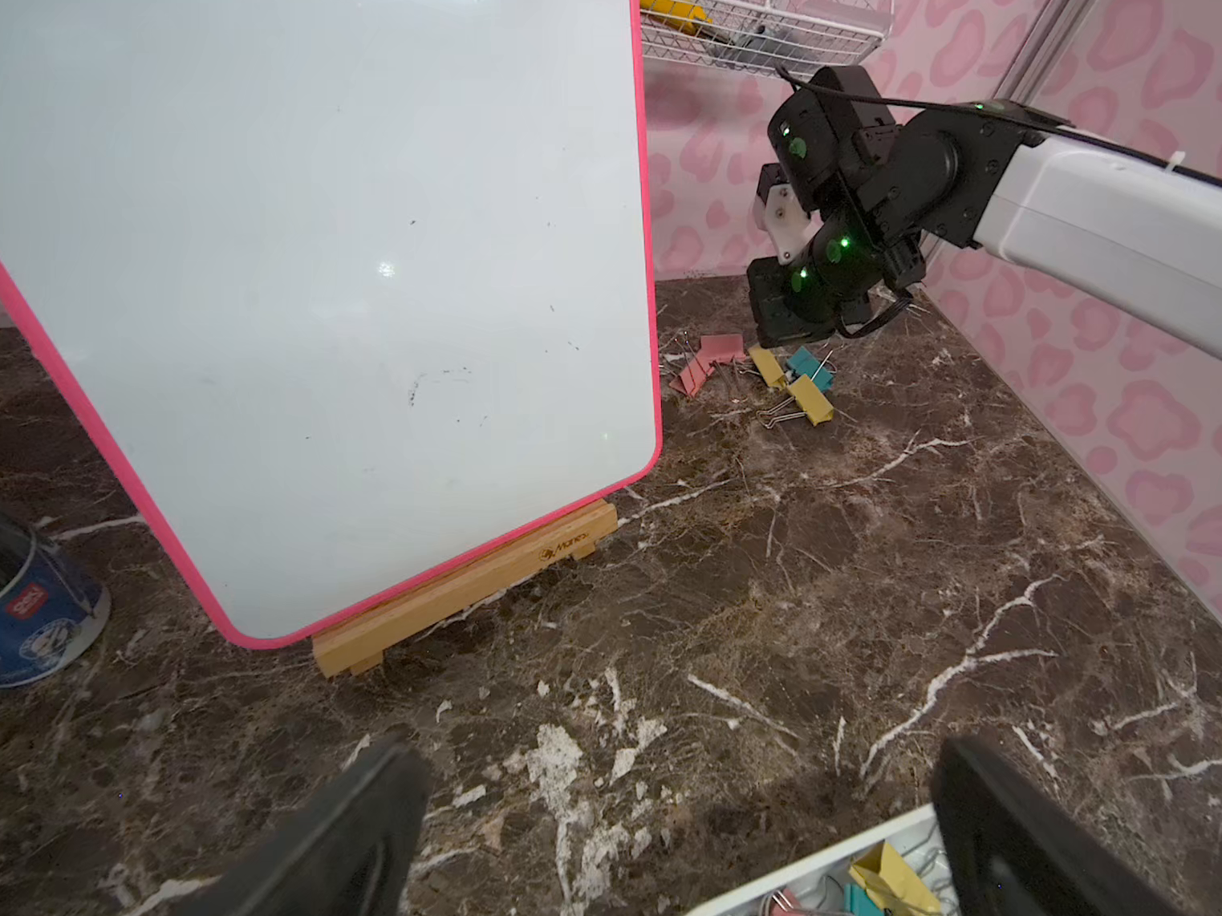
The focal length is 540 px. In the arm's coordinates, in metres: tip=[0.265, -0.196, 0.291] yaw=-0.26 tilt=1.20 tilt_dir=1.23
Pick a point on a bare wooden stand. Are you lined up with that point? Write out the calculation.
Bare wooden stand: at (351, 647)
Going straight down, the gripper lands at: (571, 898)
Offset right in the picture ~ -0.137 m
Offset up in the picture ~ 0.097 m
Picture right, in the arm's axes = (cos(yaw), sin(yaw)) = (cos(-0.26), sin(-0.26)) = (0.966, -0.257)
Picture up, in the arm's axes = (-sin(yaw), cos(yaw)) = (0.257, 0.966)
Move = offset right * picture right + offset up * picture up = -0.137 * (0.966, -0.257) + 0.097 * (0.257, 0.966) = (-0.107, 0.129) m
Target = tip + move = (0.265, -0.196) + (-0.107, 0.129) = (0.158, -0.067) m
Distance to move = sqrt((-0.107)**2 + 0.129**2) = 0.168 m
Lined up (within 0.02 m)? 0.168 >= 0.02, so no
